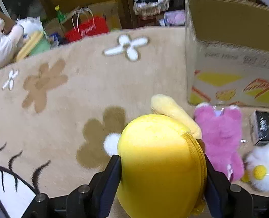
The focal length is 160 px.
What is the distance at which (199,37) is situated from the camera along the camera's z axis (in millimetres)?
262

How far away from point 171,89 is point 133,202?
0.597ft

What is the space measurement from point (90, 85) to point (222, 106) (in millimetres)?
231

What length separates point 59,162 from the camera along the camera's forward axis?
0.727 feet

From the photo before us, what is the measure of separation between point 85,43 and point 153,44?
0.182m

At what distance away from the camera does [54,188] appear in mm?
199

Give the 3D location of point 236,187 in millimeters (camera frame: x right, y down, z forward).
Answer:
(54, 42, 64)

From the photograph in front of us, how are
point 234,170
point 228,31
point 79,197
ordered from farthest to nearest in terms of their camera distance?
point 228,31
point 234,170
point 79,197

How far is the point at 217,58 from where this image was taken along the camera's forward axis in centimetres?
13.5

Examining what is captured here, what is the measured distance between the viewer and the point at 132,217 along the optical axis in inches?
4.03

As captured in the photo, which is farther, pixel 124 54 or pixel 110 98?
pixel 124 54

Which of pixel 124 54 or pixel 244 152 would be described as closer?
pixel 244 152

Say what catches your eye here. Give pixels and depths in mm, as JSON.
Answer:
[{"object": "pink plush bear", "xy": [220, 140], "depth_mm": 144}, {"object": "flower-patterned beige blanket", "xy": [59, 94], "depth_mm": 296}, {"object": "open cardboard box", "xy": [251, 73], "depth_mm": 139}, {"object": "yellow plush toy", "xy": [159, 170], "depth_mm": 92}]

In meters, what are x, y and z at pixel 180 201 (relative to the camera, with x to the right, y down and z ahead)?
(0.028, 0.059, 0.085)

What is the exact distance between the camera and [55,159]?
22.6cm

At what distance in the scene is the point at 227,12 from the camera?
19.7 centimetres

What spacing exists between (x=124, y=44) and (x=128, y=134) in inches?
10.52

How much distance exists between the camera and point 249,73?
0.140 meters
